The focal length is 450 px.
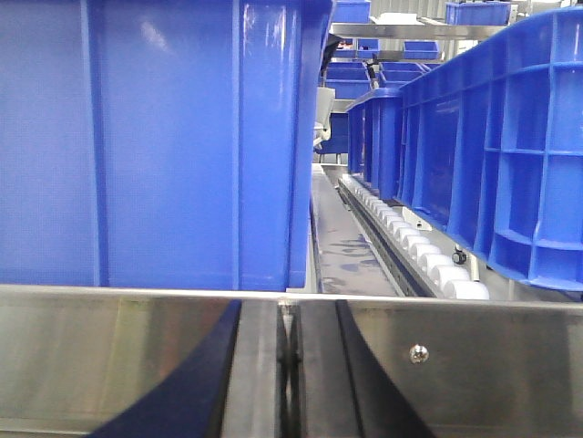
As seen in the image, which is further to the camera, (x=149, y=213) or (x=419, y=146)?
(x=419, y=146)

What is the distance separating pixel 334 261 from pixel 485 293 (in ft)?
0.401

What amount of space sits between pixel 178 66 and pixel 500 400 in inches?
8.87

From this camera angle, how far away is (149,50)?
8.68 inches

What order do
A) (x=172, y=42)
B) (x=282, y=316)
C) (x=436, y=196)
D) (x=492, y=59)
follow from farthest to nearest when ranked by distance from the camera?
(x=436, y=196)
(x=492, y=59)
(x=172, y=42)
(x=282, y=316)

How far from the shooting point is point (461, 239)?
36.6cm

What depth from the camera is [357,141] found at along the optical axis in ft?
2.957

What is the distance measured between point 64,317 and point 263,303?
0.165m

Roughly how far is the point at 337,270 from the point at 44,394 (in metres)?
0.187

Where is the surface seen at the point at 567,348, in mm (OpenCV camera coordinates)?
(143, 75, 225)

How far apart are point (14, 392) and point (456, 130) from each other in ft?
1.218

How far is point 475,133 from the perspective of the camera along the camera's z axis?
0.346m

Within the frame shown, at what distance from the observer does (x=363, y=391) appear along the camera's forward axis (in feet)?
0.244

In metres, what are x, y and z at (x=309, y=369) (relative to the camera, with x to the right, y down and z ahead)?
(0.005, 0.030, 0.080)

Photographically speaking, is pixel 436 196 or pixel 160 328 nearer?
pixel 160 328

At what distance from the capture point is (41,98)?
0.747 feet

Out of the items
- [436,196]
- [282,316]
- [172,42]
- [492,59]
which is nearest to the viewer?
[282,316]

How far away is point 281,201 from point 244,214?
0.069ft

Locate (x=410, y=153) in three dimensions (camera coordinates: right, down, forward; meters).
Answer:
(0.162, -0.056, 0.560)

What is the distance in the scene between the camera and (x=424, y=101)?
1.658ft

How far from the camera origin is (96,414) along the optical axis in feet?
0.729

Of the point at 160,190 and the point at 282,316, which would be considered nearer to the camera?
the point at 282,316

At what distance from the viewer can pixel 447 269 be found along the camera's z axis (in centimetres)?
39.5
